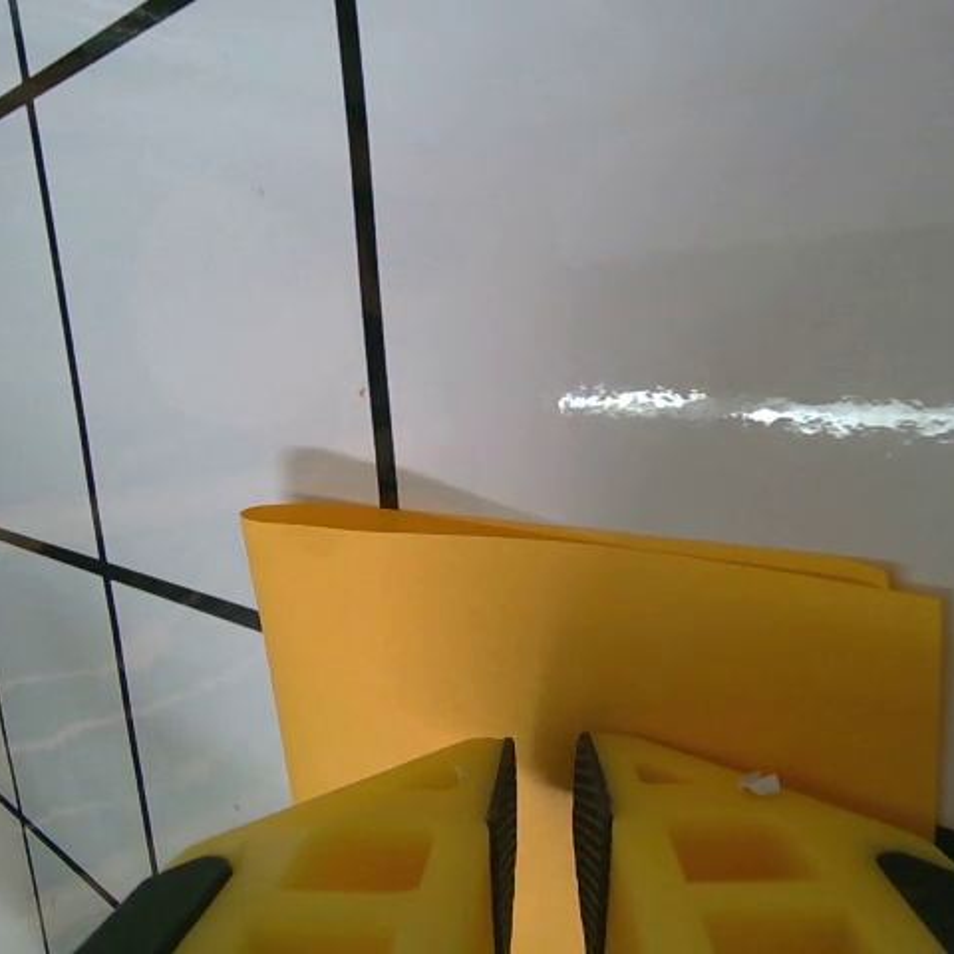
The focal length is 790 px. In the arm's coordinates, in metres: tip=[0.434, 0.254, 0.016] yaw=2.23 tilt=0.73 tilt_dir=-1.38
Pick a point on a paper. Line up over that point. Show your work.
Paper: pixel (422, 635)
Going straight down, the gripper lands at: (555, 772)
Error right in the image ≈ -0.019 m
Error up in the image ≈ 0.013 m
Image right, in the arm's axes = (cos(yaw), sin(yaw)) = (cos(2.23), sin(2.23)) = (-0.612, 0.790)
Image up, in the arm's axes = (-sin(yaw), cos(yaw)) = (-0.790, -0.612)
Move = error right × image right + error up × image up = -0.019 × (-0.612, 0.790) + 0.013 × (-0.790, -0.612) = (0.001, -0.023) m
New position = tip + move = (0.434, 0.254) + (0.001, -0.023) = (0.435, 0.231) m
Distance to move = √(0.001² + (-0.023)²) = 0.023 m
Lined up before moving (within 0.02 m)? 0.023 ≥ 0.02, so no
